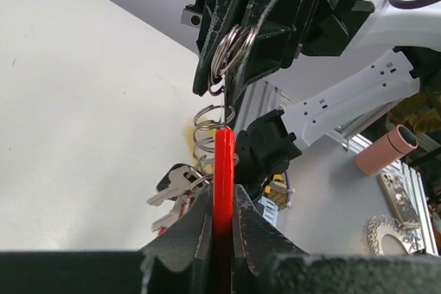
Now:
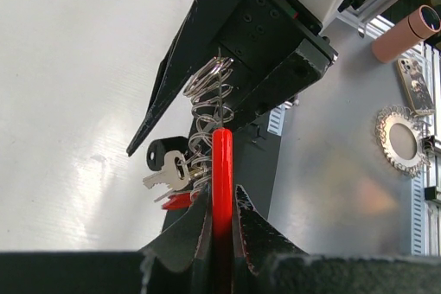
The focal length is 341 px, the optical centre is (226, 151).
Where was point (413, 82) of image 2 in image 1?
[397, 195]
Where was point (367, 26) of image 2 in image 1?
[350, 142]
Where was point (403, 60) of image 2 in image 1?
[385, 175]
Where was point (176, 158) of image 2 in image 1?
moved
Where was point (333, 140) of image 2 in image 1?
[327, 246]
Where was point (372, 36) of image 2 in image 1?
[354, 151]
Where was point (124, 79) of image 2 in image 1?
[120, 165]
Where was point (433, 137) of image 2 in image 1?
[424, 250]
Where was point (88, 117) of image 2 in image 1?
[76, 198]
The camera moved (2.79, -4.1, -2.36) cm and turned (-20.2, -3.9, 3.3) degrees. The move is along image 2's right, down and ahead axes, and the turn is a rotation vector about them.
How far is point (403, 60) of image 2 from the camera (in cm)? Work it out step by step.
Same point in image 1: (385, 175)
Lens distortion: small
Corrected for the turn = (385, 175) rotated by (20.2, 3.9, -3.3) degrees = (420, 40)
Disparity in y = 40 - 60 = -20 px
Pixels from centre = 40 - 151 = -111 px
Depth = (focal length × move down - pixels from centre × move ahead) / disparity = (341 × (-4.1) - (-111) × (-2.36)) / (-20) = (-1398.1 - 261.96) / (-20) = -1660.06 / (-20) = 83.0 cm
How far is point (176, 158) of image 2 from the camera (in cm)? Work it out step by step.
Same point in image 1: it moved, so can't triangulate
Depth ≈ 22.5 cm
